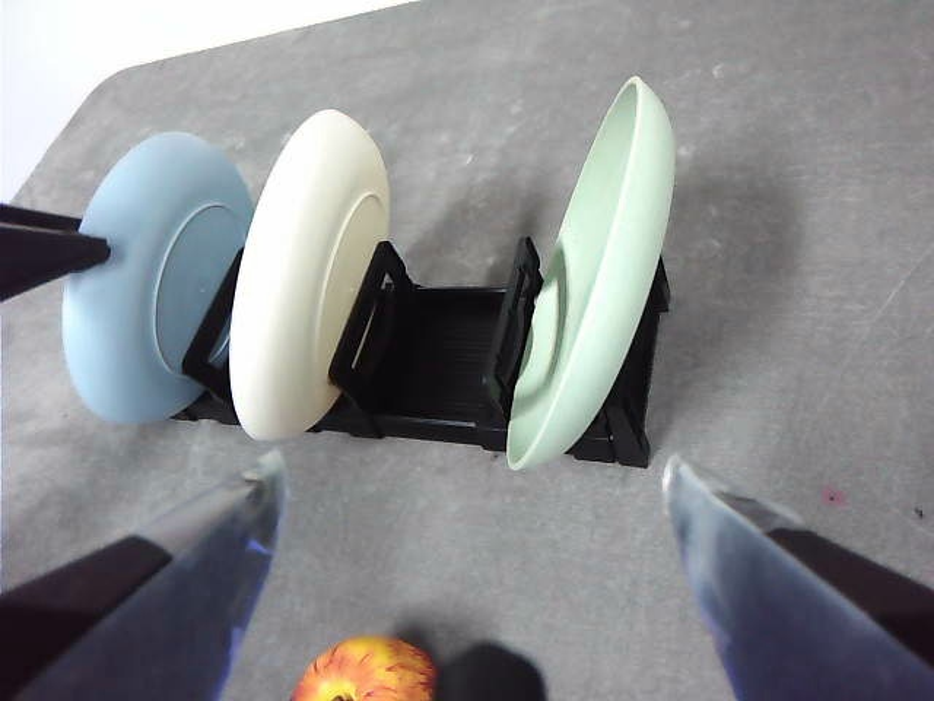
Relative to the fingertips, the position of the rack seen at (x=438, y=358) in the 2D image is higher.
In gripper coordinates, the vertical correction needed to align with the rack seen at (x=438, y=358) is 10.2 cm down.
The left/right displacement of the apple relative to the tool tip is 5.1 cm to the left.
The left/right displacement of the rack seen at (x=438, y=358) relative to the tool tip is 2.7 cm to the left.
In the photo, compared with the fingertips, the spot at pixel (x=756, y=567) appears lower.
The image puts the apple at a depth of 30.2 cm.
